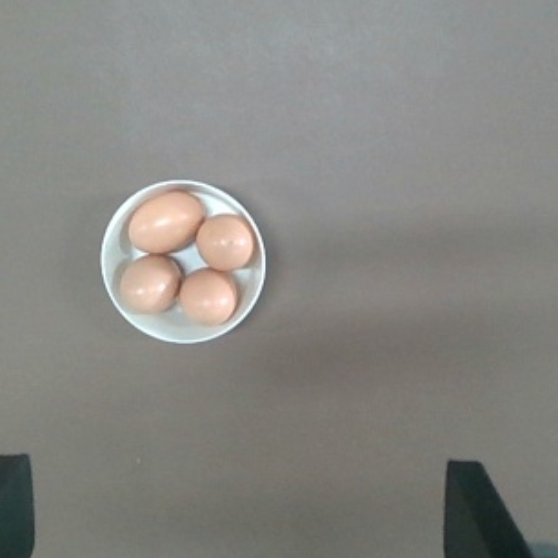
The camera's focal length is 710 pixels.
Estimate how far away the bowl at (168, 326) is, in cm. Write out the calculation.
Real size ≈ 11.9 cm
Edge pixels: (183, 180), (183, 342)
Size in pixels = 342 - 180 = 162 px
Depth = focal length × real size / size in pixels = 710 × 11.9 / 162 = 52.2 cm
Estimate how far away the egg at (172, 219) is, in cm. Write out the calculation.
Real size ≈ 5.8 cm
Edge pixels: (130, 241), (201, 205)
Size in pixels = √((201 - 130)² + (241 - 205)²) = 80 px
Depth = focal length × real size / size in pixels = 710 × 5.8 / 80 = 51.5 cm
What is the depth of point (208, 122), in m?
0.538
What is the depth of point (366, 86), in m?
0.530
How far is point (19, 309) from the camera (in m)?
0.564
